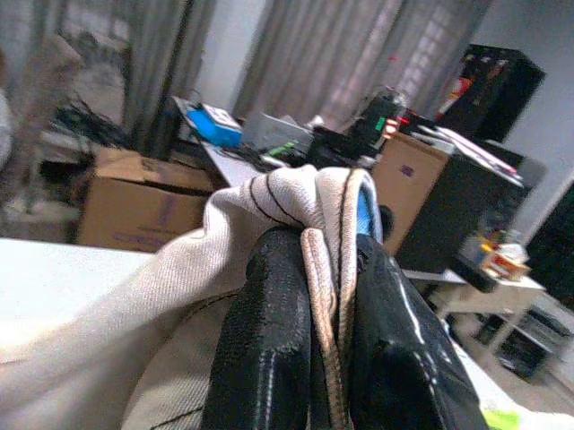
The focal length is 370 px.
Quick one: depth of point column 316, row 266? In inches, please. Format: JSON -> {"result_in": 2.7}
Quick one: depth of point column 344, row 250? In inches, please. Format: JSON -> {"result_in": 2.8}
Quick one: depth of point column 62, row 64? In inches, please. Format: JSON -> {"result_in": 37.8}
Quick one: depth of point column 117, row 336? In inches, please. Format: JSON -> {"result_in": 4.2}
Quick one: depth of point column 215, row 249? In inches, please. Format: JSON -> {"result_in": 4.1}
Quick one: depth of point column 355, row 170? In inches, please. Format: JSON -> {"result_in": 3.5}
